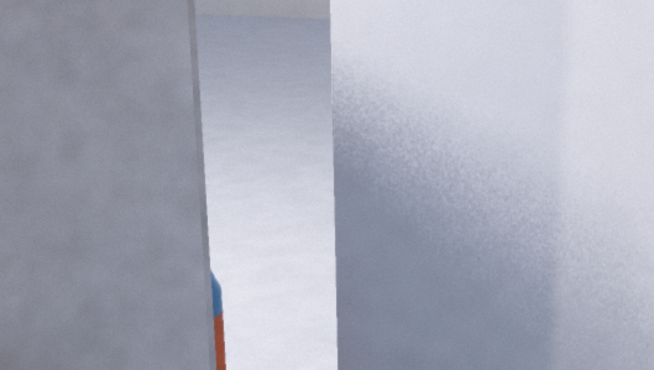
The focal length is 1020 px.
From the camera, the surface at [324, 321] is more distant than the surface at [200, 344] by 52.2 centimetres.
From the camera, the surface at [419, 267] is more distant than the surface at [642, 40] by 23.6 centimetres.
From the camera, the surface at [386, 11] is more distant than the surface at [67, 20] by 14.1 centimetres.
Seen from the camera, the surface at [33, 181] lies at a depth of 61.3 centimetres.
The distance of the surface at [67, 20] from the surface at [200, 344] is about 22.7 centimetres.
